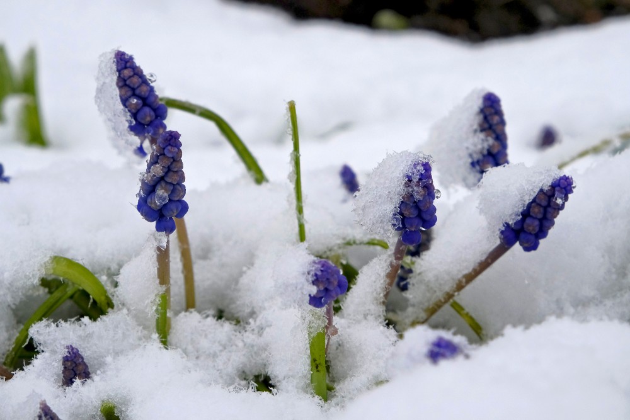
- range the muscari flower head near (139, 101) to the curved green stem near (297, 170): 2.2 inches
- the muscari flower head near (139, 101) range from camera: 11.2 inches
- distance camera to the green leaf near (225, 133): 13.2 inches
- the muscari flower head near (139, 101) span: 1.3 inches
